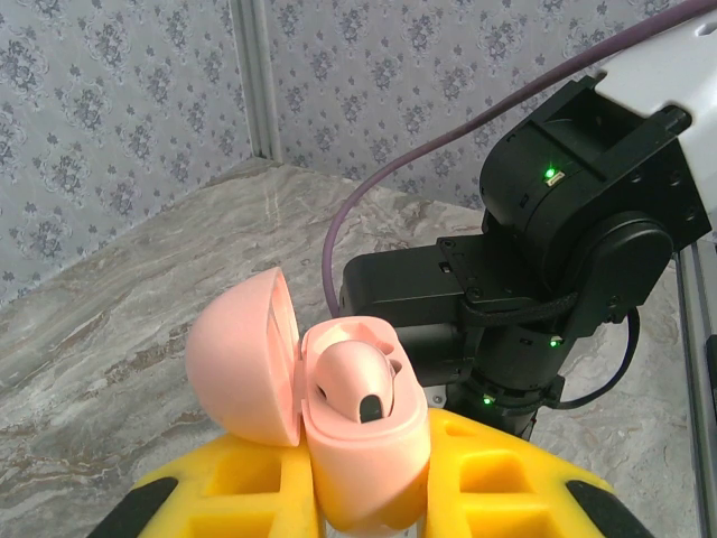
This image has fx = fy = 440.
Compared with the spot at pixel (573, 256), the spot at pixel (155, 247) is farther from the lens by 43.1 cm.
The camera is separated from the spot at pixel (10, 248) by 51.8 cm.
The spot at pixel (391, 471) lies at roughly 6.3 cm from the camera.
The spot at pixel (464, 337) has a depth from the camera of 21.1 cm.
The spot at pixel (199, 119) is at a depth of 72.6 cm.
The range from the camera to the spot at pixel (139, 400) is 40.8 cm.
Between the spot at pixel (573, 256) and the spot at pixel (199, 119), the distance is 70.2 cm.
